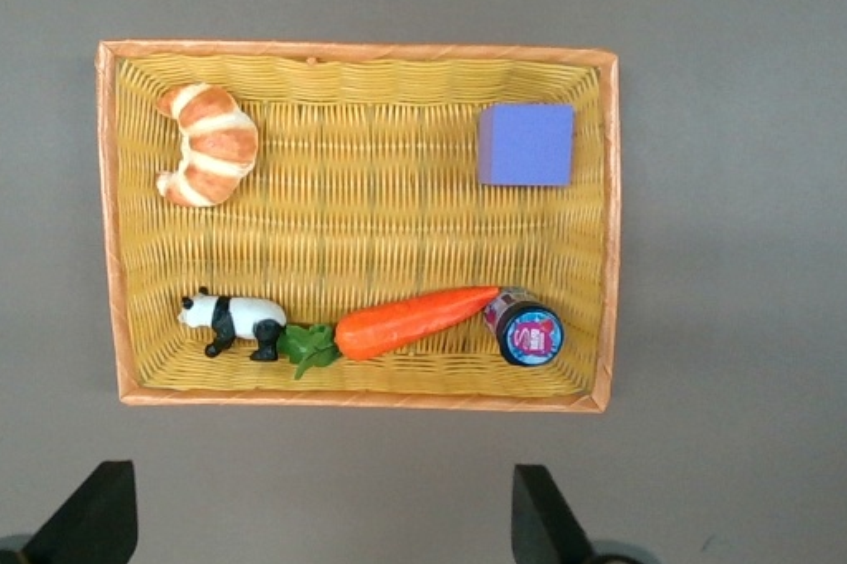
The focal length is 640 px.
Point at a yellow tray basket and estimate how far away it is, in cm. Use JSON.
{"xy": [361, 210], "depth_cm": 55.1}
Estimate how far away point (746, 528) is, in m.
0.593
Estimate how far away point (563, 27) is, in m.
0.539
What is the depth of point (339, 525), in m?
0.590
